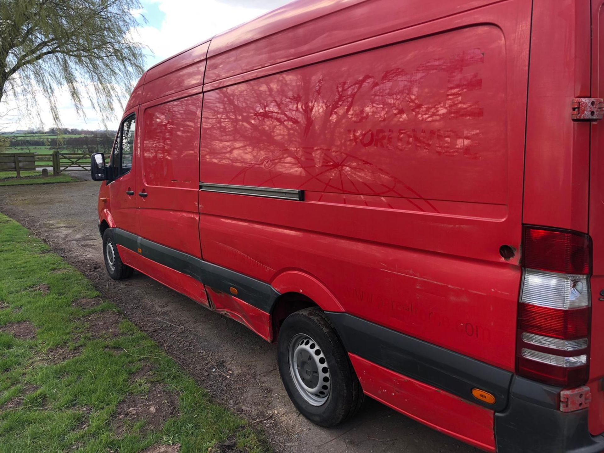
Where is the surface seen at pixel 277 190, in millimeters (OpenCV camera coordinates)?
(-160, -238, 2752)

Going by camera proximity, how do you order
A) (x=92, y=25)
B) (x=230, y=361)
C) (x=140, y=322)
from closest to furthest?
(x=230, y=361) < (x=140, y=322) < (x=92, y=25)

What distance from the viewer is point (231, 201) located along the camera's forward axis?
321 centimetres

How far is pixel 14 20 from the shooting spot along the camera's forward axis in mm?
14992

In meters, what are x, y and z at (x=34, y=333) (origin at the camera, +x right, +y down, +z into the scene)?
(-2.55, 1.02, 3.99)

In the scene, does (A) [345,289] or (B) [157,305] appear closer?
(A) [345,289]

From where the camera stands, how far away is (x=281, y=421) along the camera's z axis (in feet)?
9.06

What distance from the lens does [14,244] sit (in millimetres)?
7602

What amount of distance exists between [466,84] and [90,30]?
18.3 meters

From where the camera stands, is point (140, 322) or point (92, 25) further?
point (92, 25)

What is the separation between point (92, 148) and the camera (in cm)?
2416

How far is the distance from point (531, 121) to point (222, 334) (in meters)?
3.31

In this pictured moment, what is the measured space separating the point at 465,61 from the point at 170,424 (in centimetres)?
263

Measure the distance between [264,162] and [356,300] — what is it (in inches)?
45.2

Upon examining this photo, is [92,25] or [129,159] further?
[92,25]

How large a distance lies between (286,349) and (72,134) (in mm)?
19050

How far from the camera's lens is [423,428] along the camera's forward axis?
269cm

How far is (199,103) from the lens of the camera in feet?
11.5

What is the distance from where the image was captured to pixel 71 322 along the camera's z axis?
4211 millimetres

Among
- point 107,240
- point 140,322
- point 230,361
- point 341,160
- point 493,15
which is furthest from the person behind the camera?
point 107,240

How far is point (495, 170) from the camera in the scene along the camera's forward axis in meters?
1.68

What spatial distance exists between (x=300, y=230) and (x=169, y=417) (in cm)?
151

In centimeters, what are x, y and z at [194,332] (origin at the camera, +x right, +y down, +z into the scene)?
(-105, 104, 411)
